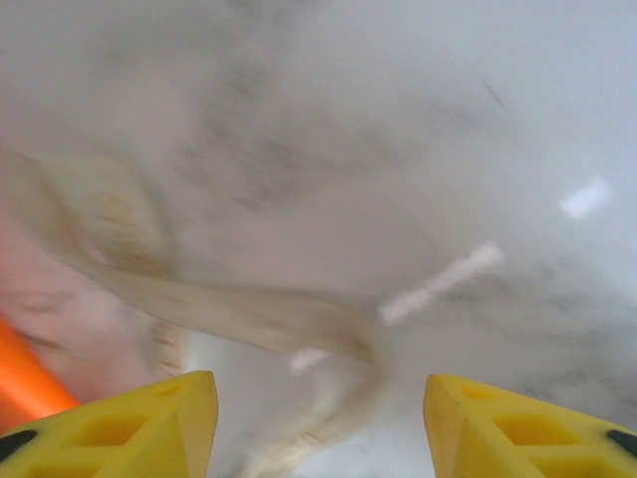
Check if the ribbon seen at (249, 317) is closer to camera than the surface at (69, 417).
nope

